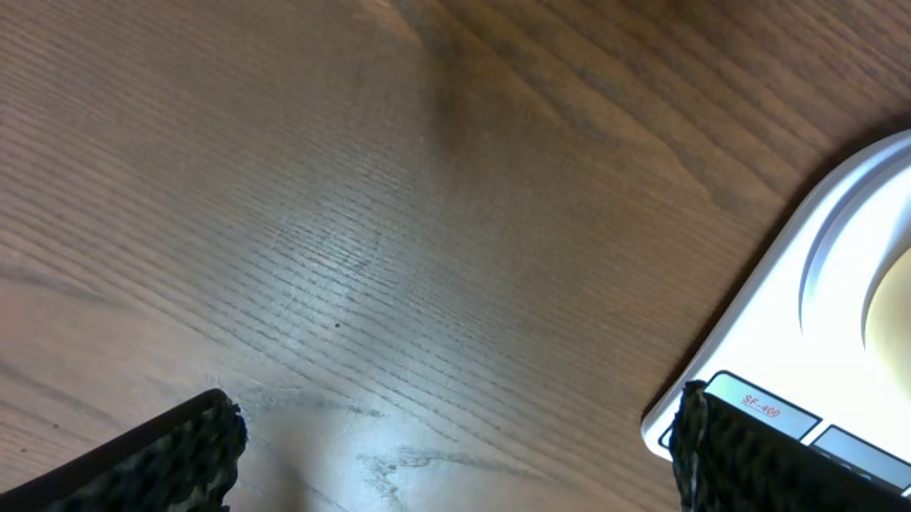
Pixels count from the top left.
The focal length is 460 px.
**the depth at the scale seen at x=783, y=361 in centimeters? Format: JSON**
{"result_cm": 22.9}

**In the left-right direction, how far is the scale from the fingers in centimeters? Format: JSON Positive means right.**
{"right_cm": 16.3}

